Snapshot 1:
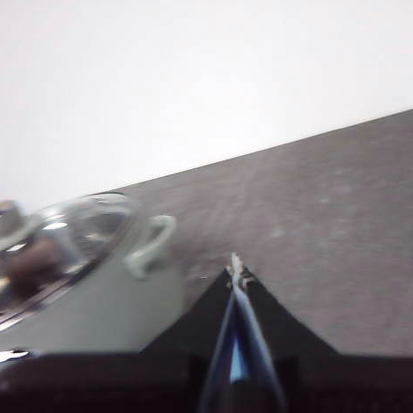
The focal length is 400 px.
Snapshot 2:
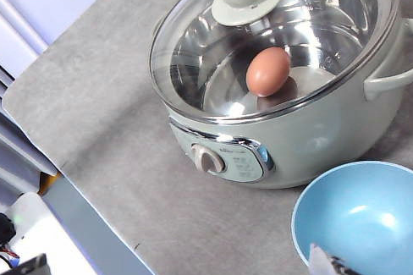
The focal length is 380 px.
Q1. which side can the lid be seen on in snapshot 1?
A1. left

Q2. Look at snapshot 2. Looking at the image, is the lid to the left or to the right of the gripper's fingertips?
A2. right

